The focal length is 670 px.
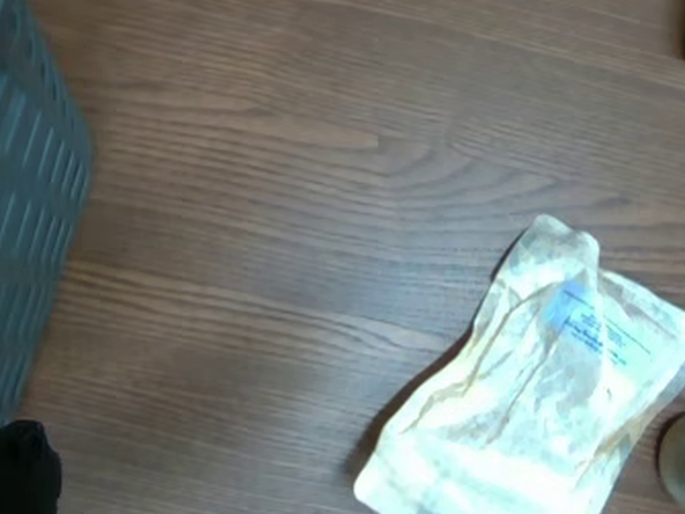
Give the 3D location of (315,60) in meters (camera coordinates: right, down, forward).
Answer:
(-0.018, -0.135, 0.453)

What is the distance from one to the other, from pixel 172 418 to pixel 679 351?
0.331 metres

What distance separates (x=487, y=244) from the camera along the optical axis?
45.1 centimetres

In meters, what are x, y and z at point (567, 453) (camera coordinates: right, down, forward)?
(0.140, 0.122, 0.410)

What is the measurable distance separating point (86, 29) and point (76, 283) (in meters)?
0.168

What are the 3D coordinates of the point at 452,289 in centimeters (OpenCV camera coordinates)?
(7.5, 2.2, 44.7)

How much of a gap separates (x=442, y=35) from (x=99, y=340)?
308 millimetres

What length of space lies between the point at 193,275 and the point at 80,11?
19.2 cm

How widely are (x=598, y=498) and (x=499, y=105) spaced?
267mm

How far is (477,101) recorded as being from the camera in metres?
0.460

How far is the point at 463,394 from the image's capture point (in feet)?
1.378

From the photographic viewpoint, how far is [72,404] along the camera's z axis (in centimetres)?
42.1

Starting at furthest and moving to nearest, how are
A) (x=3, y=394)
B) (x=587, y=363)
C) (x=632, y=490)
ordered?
1. (x=632, y=490)
2. (x=587, y=363)
3. (x=3, y=394)

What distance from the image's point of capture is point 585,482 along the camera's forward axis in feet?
1.344

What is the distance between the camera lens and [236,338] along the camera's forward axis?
432 millimetres

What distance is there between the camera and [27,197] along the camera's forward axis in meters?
0.306

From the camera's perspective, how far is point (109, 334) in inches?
16.77

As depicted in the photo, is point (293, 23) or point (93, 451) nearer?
point (93, 451)

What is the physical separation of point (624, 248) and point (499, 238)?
0.092 meters

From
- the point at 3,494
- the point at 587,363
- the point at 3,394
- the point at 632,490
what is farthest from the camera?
the point at 632,490

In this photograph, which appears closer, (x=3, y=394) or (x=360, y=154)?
(x=3, y=394)

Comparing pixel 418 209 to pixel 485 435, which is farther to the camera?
pixel 418 209

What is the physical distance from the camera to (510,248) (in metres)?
0.452
